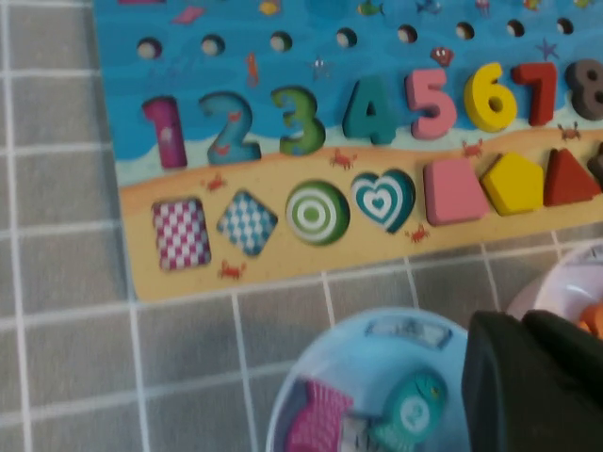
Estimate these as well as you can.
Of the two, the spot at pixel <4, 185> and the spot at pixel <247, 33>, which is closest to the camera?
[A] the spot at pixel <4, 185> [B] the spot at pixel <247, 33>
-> A
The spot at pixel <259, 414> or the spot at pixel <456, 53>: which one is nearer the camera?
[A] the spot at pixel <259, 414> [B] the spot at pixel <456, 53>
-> A
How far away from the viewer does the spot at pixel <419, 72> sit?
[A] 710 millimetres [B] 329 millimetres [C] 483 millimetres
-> B
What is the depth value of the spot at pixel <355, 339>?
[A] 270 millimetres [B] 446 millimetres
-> A
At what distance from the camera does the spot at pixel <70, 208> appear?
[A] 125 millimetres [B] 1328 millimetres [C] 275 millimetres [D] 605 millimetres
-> C
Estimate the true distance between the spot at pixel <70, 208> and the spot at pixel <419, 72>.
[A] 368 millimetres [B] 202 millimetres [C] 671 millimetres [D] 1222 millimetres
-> B
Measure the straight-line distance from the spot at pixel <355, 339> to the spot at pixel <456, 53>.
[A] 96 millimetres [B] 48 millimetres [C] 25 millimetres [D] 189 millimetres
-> D
